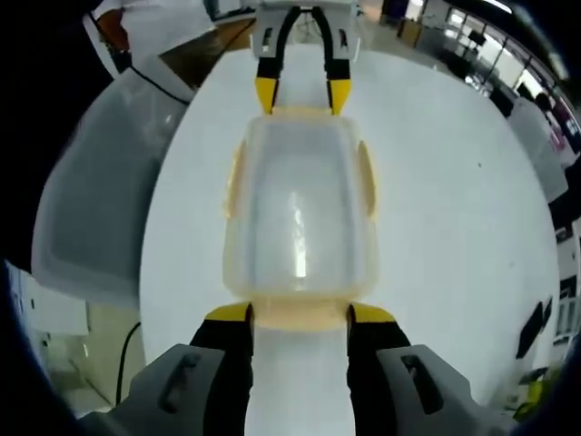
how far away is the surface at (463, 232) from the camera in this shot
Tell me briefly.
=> From where the picture was taken, the surface at (463, 232) is about 19.7 cm away.
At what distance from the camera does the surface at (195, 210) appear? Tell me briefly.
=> The surface at (195, 210) is at a depth of 21.5 cm.
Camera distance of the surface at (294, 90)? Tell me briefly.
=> The distance from the camera to the surface at (294, 90) is 29.6 cm.
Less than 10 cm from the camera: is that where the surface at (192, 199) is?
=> no
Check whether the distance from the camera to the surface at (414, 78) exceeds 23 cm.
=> yes
